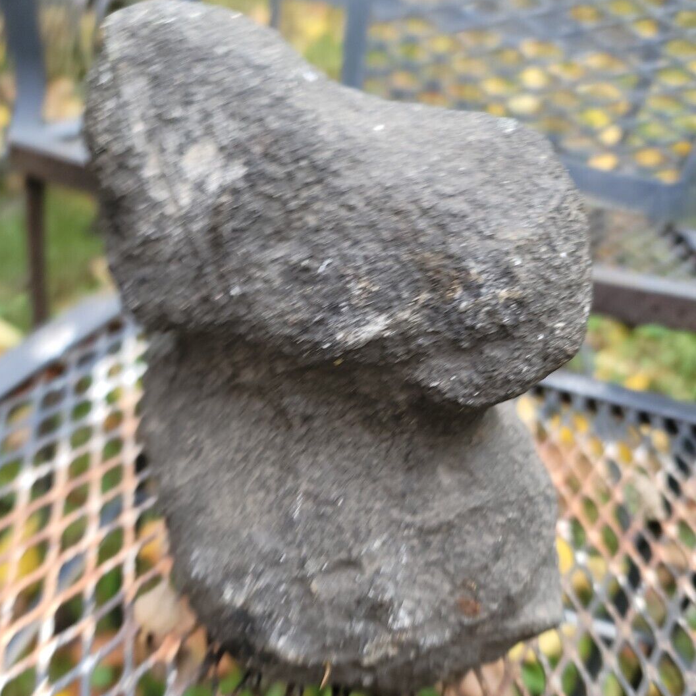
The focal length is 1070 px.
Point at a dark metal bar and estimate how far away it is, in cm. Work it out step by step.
Location: (37, 247)
Edges: (32, 174), (39, 323)
Size in pixels = sqrt((39 - 32)^2 + (323 - 174)^2) = 149 px
True size: about 12.0 cm
Distance from the camera = focal length * true size / size in pixels = 1070 * 12.0 / 149 = 86.2 cm
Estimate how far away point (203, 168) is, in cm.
49.5
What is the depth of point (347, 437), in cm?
54.2
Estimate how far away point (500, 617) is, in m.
0.57
